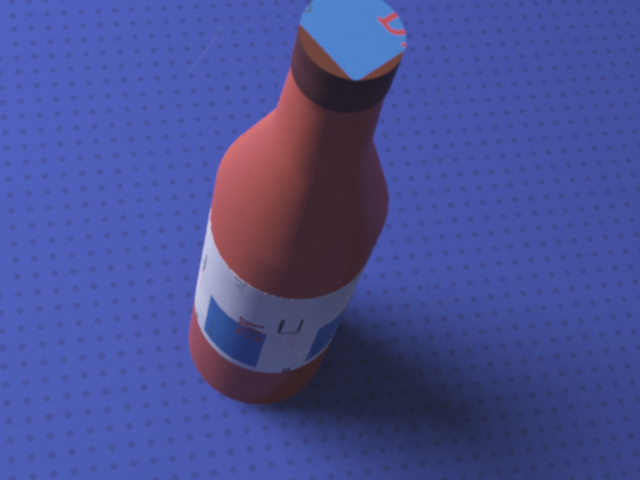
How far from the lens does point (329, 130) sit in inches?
14.18

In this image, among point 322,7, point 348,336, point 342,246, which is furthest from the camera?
point 348,336

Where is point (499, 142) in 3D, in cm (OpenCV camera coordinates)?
(8.9, -4.8, 61.3)

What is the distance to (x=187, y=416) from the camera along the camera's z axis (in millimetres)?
527

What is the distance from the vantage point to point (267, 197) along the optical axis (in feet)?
1.296

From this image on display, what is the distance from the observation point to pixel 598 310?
58.1cm

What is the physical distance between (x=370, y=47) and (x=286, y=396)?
0.229 m

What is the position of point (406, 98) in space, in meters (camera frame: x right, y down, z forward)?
(0.043, -0.070, 0.616)

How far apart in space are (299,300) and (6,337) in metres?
0.160

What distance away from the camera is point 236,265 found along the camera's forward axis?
0.427m

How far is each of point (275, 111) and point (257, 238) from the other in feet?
0.150

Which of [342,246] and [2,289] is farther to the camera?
[2,289]

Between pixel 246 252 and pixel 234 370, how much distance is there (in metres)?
0.104

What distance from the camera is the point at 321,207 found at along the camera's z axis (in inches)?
15.42

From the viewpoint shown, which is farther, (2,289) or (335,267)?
(2,289)

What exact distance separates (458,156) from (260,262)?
0.712 ft

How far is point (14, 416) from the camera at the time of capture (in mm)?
515

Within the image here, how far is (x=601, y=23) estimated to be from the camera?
65.7 cm

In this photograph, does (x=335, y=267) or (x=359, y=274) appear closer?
(x=335, y=267)

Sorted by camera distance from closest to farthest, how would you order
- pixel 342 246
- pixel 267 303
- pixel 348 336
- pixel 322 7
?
pixel 322 7 → pixel 342 246 → pixel 267 303 → pixel 348 336

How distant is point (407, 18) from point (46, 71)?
18.4 cm

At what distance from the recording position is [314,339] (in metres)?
0.476

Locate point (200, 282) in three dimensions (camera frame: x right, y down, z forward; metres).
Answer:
(-0.046, 0.016, 0.481)
